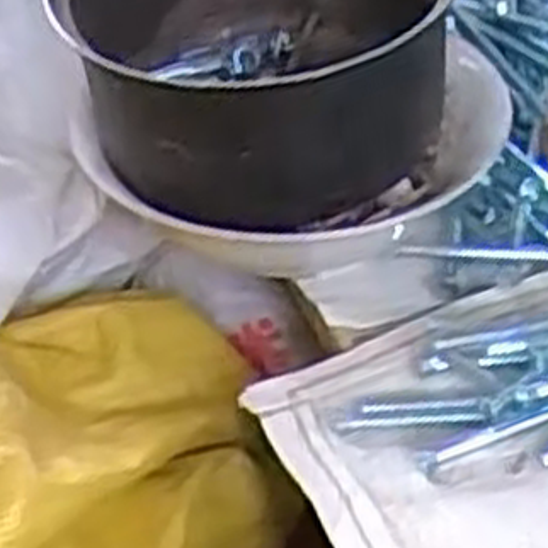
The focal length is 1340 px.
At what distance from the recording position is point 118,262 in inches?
28.45

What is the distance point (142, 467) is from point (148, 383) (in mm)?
91

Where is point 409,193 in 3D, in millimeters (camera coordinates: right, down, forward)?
(61, -36, 604)

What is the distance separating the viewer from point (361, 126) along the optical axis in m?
0.537

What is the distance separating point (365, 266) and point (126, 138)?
0.133 m

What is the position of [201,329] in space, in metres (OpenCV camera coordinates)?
(-0.036, 0.027, 0.665)

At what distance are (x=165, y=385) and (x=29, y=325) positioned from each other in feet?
0.233

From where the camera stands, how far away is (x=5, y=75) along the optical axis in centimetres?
71.9

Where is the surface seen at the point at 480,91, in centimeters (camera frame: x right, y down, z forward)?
(9.7, -8.6, 62.8)

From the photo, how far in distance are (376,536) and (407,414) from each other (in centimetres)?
7.0

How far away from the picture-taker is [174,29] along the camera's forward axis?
0.686 m

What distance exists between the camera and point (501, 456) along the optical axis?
0.513 meters

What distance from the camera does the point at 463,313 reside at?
22.87 inches

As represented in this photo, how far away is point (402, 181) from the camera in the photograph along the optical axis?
23.58 inches

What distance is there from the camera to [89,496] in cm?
53.1

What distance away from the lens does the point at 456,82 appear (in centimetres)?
64.7
